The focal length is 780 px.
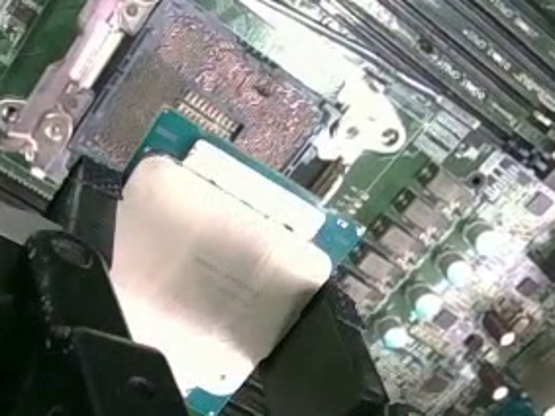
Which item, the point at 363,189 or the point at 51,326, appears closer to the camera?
the point at 51,326

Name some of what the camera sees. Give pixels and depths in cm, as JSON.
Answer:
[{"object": "open socket", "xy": [206, 73], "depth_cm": 22.0}, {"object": "cpu", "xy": [206, 261], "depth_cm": 14.6}]

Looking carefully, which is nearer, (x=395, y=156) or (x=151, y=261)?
(x=151, y=261)

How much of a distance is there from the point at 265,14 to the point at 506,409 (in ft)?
0.542

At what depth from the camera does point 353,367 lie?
0.136 m

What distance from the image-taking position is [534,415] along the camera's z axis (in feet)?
0.933

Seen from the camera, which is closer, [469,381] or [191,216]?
[191,216]

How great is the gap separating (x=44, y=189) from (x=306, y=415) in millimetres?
123

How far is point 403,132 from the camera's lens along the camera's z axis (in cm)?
23.9

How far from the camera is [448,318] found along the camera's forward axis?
26.9cm

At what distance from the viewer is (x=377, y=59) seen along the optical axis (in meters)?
0.229

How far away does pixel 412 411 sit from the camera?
129mm

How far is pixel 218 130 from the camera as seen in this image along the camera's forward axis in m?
0.229

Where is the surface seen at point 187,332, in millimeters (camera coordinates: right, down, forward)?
(-18, 24, 151)

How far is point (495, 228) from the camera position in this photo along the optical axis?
25.7 centimetres

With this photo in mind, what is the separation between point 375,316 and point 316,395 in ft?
0.415

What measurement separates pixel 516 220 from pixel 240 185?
137mm

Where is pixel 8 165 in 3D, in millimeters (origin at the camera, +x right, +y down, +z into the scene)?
(-79, -13, 223)
